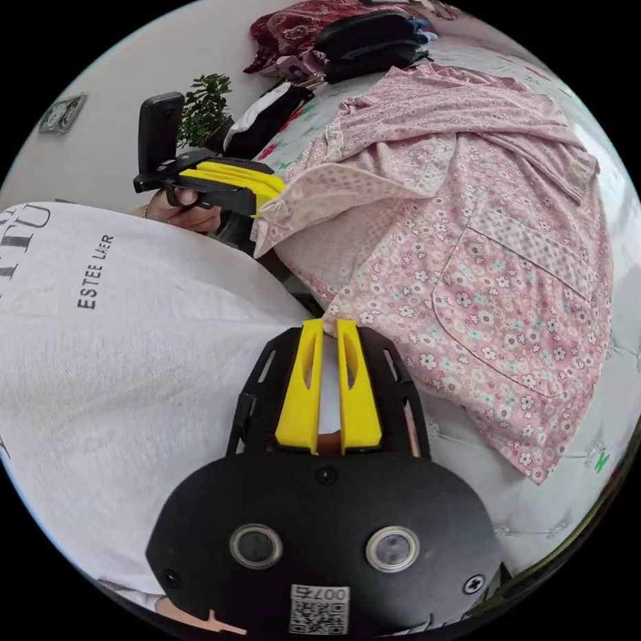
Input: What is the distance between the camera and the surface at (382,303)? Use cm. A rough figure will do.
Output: 17
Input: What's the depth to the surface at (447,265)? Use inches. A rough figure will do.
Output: 6
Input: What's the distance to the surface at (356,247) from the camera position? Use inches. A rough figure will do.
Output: 8
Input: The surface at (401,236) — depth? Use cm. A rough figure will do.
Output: 17
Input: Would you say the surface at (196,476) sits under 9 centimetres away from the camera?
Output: Yes
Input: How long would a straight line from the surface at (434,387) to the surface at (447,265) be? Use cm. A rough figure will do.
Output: 11
